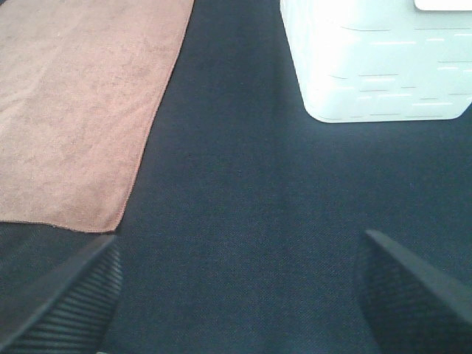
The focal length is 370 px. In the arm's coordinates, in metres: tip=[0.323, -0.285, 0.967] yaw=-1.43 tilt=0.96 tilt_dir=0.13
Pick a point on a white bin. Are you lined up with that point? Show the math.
White bin: at (376, 66)
Going straight down, the gripper lands: below the image
Gap right in the image ≈ 0.151 m
Gap up in the image ≈ 0.253 m
Image right, in the arm's axes = (cos(yaw), sin(yaw)) = (cos(-1.43), sin(-1.43)) = (0.140, -0.990)
Image up, in the arm's axes = (-sin(yaw), cos(yaw)) = (0.990, 0.140)
Move = gap right * image right + gap up * image up = 0.151 * (0.140, -0.990) + 0.253 * (0.990, 0.140) = (0.272, -0.114) m
Target = tip + move = (0.323, -0.285) + (0.272, -0.114) = (0.595, -0.399) m
Length of the move = sqrt(0.272^2 + (-0.114)^2) = 0.295 m
Lined up (within 0.02 m)? 0.295 >= 0.02, so no
